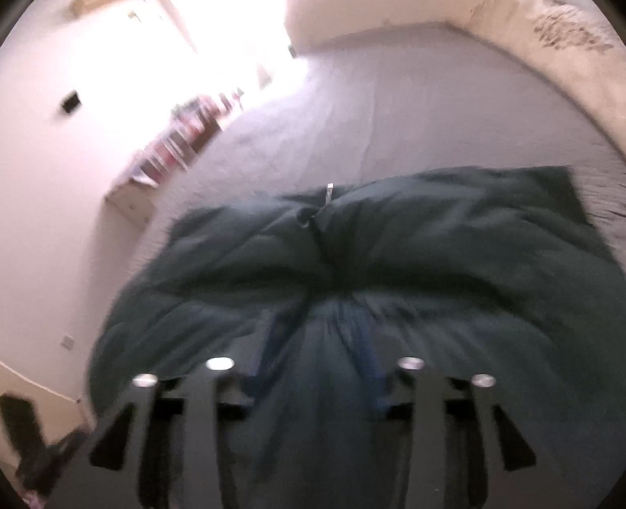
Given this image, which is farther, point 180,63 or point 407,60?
point 180,63

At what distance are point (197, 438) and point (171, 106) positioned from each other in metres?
2.259

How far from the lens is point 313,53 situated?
107.5 centimetres

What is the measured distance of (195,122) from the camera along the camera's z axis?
1442 mm

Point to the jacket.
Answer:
(436, 253)

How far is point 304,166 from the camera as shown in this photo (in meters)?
0.381

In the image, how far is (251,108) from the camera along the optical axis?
765mm

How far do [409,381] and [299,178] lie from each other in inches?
13.41

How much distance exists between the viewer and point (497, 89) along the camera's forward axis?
31.5 centimetres

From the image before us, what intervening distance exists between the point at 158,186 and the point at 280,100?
3.762ft

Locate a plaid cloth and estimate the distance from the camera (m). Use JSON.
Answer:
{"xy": [180, 140], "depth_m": 1.392}

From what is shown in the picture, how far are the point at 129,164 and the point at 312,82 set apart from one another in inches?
57.82

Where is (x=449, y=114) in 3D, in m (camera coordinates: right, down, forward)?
(0.225, -0.232, 0.320)

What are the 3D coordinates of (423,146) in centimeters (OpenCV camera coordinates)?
(15.3, -15.0, 30.0)

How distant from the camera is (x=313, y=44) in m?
1.205

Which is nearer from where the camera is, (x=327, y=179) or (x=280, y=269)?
(x=280, y=269)

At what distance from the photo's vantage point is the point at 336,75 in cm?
63.0

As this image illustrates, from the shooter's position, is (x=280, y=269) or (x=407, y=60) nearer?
(x=280, y=269)

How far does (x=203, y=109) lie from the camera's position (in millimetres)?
1461
